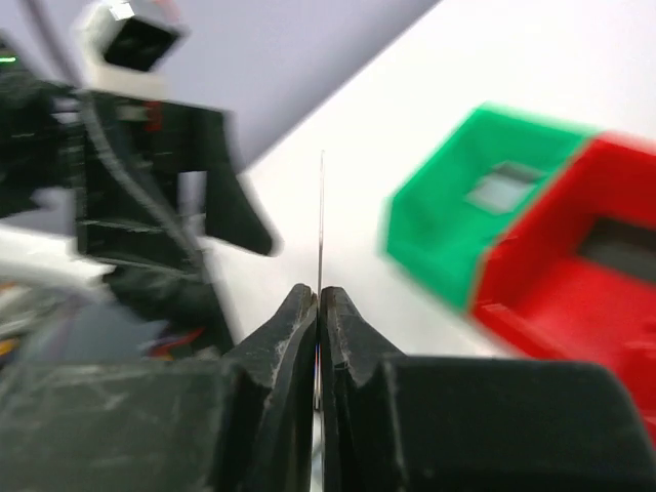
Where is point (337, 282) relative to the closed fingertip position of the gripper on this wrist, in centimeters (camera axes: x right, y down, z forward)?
(1.7, 2.9, 33.5)

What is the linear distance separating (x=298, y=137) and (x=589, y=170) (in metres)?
0.485

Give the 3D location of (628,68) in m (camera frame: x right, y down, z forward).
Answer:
(0.331, -0.191, 0.434)

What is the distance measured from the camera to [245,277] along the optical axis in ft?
1.904

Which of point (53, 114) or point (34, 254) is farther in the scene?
point (34, 254)

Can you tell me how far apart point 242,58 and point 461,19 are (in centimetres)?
37.0

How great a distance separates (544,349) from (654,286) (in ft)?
0.347

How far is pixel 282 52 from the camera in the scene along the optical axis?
71.0 centimetres

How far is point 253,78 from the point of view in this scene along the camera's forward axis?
716 mm

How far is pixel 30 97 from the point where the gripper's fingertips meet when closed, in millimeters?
245

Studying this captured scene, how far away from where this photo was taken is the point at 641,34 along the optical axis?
451 mm

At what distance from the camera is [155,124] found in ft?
0.868

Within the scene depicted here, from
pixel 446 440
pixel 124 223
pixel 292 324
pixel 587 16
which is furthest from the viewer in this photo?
pixel 587 16

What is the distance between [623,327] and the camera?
30.5cm

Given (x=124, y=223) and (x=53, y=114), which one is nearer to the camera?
(x=124, y=223)

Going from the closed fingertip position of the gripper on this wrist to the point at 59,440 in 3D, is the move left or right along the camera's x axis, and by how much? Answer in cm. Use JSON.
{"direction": "left", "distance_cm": 1.7}

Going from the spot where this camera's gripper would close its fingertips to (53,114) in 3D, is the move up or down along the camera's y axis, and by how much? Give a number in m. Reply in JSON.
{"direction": "up", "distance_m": 0.107}

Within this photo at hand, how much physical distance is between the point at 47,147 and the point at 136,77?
0.288ft

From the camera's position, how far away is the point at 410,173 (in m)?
0.519

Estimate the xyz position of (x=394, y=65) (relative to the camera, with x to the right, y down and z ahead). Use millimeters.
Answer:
(117, -303, 681)

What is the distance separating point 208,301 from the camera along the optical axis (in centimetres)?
56.0

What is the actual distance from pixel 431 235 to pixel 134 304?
35.7 centimetres

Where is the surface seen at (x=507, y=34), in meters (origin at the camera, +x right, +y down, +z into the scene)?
(0.261, -0.298, 0.569)

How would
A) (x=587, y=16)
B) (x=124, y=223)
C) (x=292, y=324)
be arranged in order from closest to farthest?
1. (x=292, y=324)
2. (x=124, y=223)
3. (x=587, y=16)

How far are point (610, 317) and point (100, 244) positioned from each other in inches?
14.72

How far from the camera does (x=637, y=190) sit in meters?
0.316

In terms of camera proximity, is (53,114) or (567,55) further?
(567,55)
